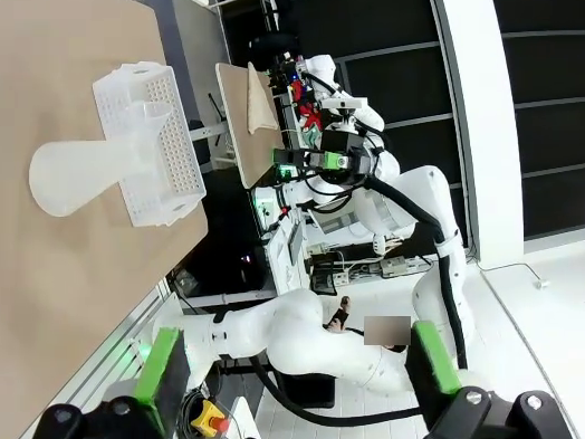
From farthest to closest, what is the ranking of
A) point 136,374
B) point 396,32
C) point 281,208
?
1. point 396,32
2. point 281,208
3. point 136,374

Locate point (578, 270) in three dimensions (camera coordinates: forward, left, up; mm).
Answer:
(3911, -3382, -602)

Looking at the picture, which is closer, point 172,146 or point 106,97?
point 106,97

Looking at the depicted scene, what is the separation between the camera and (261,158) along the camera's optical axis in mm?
2253

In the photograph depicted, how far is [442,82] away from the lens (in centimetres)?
461.5

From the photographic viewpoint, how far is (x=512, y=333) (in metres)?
3.38

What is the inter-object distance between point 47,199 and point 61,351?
20.1 centimetres

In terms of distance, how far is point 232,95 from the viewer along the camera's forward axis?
1.89 m

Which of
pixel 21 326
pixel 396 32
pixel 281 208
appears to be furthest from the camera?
pixel 396 32

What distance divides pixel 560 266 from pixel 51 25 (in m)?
5.23

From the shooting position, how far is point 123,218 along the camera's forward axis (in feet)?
2.17

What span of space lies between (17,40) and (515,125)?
507.0cm

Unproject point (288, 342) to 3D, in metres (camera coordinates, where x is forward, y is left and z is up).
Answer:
(0.782, 0.008, -0.245)

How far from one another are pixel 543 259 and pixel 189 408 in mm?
4910

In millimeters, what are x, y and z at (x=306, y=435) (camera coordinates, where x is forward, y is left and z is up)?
(2926, -107, -1727)

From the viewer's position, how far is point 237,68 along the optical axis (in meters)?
2.04

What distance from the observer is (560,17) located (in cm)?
385.8

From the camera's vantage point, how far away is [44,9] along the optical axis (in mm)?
484

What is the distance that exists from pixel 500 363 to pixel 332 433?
5.196 feet

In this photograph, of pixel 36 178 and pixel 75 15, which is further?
pixel 75 15

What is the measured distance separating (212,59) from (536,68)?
3880 mm

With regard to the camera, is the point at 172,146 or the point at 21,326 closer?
the point at 21,326

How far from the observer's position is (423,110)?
4769 millimetres
